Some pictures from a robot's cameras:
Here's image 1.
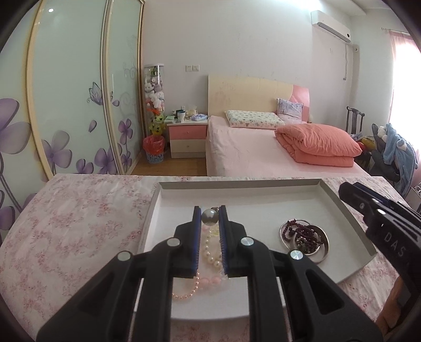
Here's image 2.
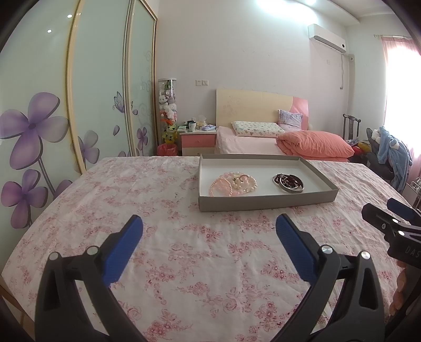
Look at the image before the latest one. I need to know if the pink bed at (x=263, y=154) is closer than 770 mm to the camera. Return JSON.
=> {"estimate": false}
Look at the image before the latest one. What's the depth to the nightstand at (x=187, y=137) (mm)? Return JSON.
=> {"estimate_mm": 1855}
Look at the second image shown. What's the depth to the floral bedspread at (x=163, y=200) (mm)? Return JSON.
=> {"estimate_mm": 324}
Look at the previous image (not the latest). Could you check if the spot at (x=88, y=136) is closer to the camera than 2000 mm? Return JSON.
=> {"estimate": true}
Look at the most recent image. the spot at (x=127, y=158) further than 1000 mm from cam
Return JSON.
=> {"estimate": false}
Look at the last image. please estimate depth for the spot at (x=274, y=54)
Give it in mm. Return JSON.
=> {"estimate_mm": 1833}
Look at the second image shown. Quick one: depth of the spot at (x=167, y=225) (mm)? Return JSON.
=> {"estimate_mm": 260}
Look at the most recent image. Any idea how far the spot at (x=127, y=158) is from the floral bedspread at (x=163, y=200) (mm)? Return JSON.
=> {"estimate_mm": 303}
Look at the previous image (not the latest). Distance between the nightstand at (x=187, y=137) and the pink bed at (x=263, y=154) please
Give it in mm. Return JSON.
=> {"estimate_mm": 1003}
